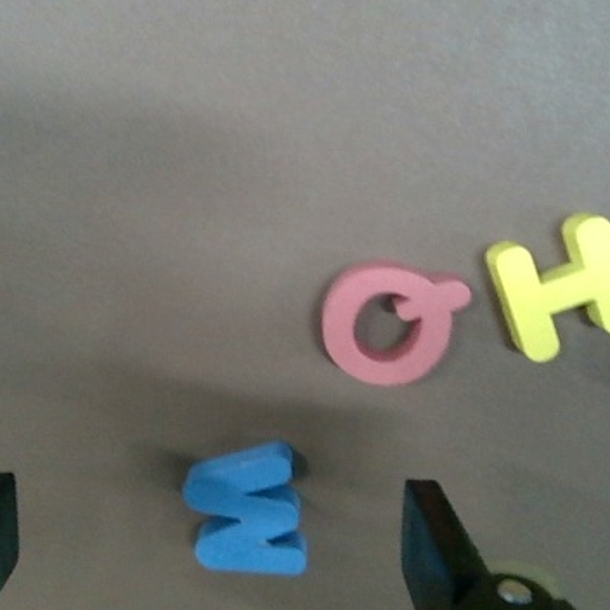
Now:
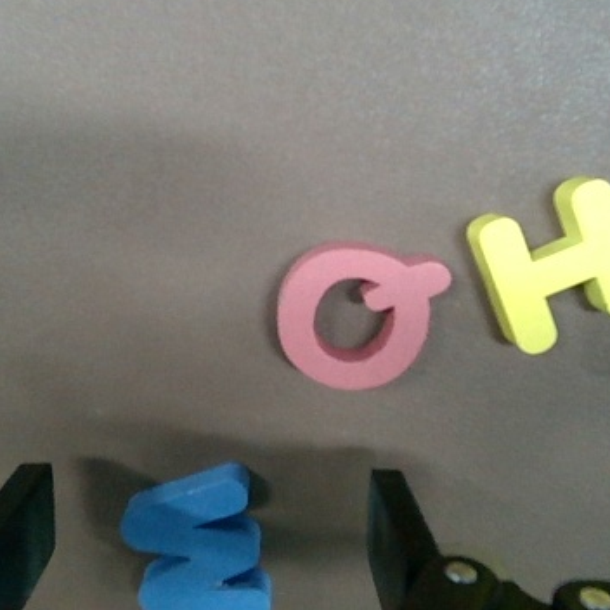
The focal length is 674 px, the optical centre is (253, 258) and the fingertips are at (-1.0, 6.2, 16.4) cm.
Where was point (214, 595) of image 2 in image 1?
[259, 552]
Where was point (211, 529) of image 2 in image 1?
[258, 496]
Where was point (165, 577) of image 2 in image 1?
[218, 535]
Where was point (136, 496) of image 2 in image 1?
[194, 466]
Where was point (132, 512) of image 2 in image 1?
[191, 479]
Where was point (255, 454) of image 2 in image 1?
[298, 434]
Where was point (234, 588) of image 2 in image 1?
[276, 547]
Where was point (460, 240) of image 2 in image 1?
[479, 262]
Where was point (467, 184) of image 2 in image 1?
[486, 214]
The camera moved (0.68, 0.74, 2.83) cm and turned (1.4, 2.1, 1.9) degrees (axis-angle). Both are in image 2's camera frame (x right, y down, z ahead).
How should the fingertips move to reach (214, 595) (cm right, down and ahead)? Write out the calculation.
Same point in image 1: (259, 552)
Lens distortion: small
With the camera's turn undone = (259, 552) rotated by (-1.4, -2.1, -1.9) degrees = (244, 572)
Disparity in x = 244 - 214 = 30 px
Pixels from centre = 244 - 253 = -9 px
Depth = (focal length * move right - pixels from centre * move ahead) / disparity = (674 * 0.68 - (-9) * 2.83) / 30 = (458.32 - (-25.47)) / 30 = 483.79 / 30 = 16.1 cm
Right of the camera = (x - centre x) * depth / focal length = (214 - 253) * 16.1 / 674 = -0.9 cm
Down from the camera = (y - centre y) * depth / focal length = (595 - 258) * 16.1 / 674 = 8.1 cm
From the fingertips = (right, down, depth) - fingertips = (-0.9, 8.1, 16.1) - (-1.0, 6.2, 16.4) = (0.1, 1.9, -0.3) cm
Would the fingertips close on that exact spot? no
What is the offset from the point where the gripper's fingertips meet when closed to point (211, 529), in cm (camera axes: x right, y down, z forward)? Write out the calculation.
Same point in image 1: (258, 496)
Lens distortion: small
With the camera's turn undone = (258, 496) rotated by (-1.4, -2.1, -1.9) degrees = (241, 515)
Disparity in x = 241 - 211 = 30 px
Pixels from centre = 241 - 253 = -12 px
Depth = (focal length * move right - pixels from centre * move ahead) / disparity = (674 * 0.68 - (-12) * 2.83) / 30 = (458.32 - (-33.96)) / 30 = 492.28 / 30 = 16.4 cm
Right of the camera = (x - centre x) * depth / focal length = (211 - 253) * 16.4 / 674 = -1.0 cm
Down from the camera = (y - centre y) * depth / focal length = (529 - 258) * 16.4 / 674 = 6.6 cm
From the fingertips = (right, down, depth) - fingertips = (-1.0, 6.6, 16.4) - (-1.0, 6.2, 16.4) = (0.0, 0.4, 0.0) cm
Would the fingertips close on that exact spot? yes
